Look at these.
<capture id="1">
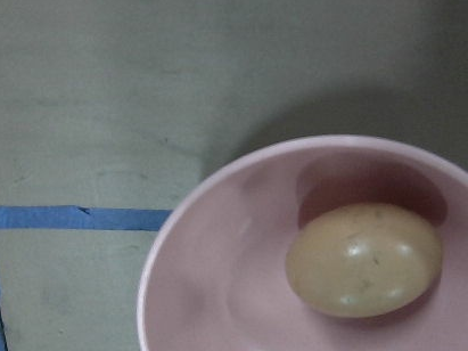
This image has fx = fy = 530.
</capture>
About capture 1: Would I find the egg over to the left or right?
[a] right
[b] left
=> [a]
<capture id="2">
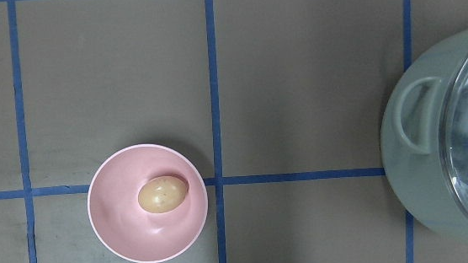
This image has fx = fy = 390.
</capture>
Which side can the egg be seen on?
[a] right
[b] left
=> [b]
